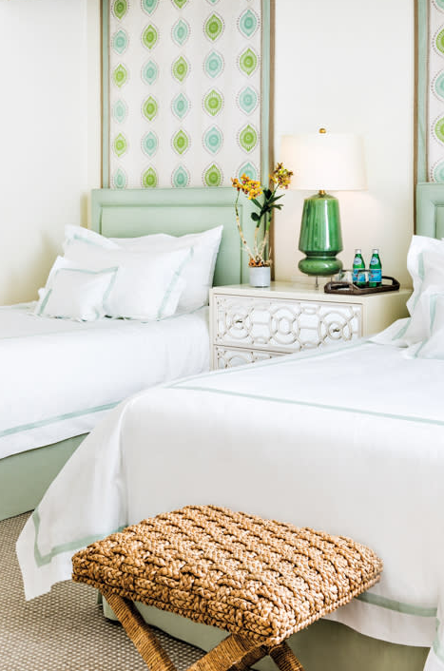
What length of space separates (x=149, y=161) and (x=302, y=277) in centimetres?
121

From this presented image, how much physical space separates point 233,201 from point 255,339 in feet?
2.89

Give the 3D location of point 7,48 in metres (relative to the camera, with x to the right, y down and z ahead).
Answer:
(-1.15, -1.54, 4.77)

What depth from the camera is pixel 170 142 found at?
15.8 ft

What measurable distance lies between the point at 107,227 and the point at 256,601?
11.9 ft

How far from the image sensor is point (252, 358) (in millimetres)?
3938

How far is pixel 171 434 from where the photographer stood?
231 centimetres

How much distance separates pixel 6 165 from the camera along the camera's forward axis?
4831 millimetres

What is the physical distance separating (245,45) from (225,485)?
287 cm

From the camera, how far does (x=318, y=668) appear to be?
2.14 m

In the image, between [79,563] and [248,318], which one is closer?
[79,563]

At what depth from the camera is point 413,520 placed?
74.4 inches

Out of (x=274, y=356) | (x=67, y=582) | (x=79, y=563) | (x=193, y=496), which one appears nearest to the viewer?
(x=79, y=563)

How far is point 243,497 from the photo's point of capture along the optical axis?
86.2 inches

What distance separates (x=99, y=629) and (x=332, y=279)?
6.46 ft

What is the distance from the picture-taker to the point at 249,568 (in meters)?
1.77

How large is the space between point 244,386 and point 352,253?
191 cm

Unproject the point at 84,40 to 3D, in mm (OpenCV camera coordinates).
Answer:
(-804, -1719, 5165)

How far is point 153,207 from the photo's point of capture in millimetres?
4824

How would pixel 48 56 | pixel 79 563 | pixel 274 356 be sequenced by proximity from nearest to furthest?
pixel 79 563 → pixel 274 356 → pixel 48 56

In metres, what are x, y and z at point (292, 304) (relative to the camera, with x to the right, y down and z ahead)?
(0.29, -0.13, 3.77)

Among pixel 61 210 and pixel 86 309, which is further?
pixel 61 210
